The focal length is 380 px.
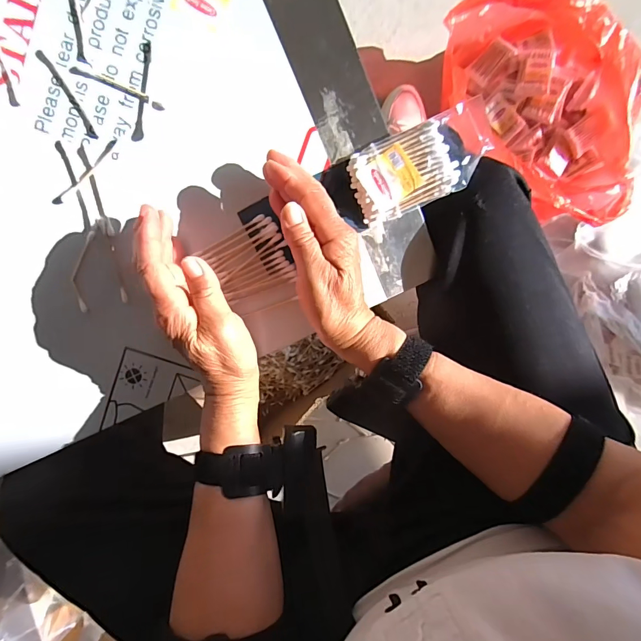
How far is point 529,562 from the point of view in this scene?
183 millimetres

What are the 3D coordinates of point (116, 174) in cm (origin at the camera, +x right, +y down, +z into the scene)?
(-16.9, -12.1, 31.7)

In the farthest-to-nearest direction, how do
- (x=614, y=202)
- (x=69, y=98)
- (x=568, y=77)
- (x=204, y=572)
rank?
(x=568, y=77) → (x=614, y=202) → (x=69, y=98) → (x=204, y=572)

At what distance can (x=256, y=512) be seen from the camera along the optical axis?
27.6cm

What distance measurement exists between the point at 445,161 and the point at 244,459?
0.28 m

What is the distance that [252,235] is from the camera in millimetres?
333

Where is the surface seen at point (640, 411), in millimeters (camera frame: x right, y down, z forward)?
(559, 158, 668)

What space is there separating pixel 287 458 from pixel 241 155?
254 millimetres

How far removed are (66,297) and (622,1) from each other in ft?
3.66

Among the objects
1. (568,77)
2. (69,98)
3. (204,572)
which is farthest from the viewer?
(568,77)

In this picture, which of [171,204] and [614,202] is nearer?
[171,204]

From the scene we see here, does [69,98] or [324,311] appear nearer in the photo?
[324,311]

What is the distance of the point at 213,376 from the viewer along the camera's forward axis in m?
0.28

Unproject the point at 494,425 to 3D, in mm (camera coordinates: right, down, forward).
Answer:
(115, 70, 253)

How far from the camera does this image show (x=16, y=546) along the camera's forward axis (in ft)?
1.07

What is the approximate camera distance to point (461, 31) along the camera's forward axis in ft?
2.19

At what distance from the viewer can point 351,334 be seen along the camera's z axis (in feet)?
0.93

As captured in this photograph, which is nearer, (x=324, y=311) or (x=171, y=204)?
(x=324, y=311)

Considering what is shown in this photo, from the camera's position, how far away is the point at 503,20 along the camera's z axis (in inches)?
26.30

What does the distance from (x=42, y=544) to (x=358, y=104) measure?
465 mm

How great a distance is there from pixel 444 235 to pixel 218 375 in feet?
0.73

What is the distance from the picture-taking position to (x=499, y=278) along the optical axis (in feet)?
1.03

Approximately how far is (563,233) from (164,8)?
668 mm
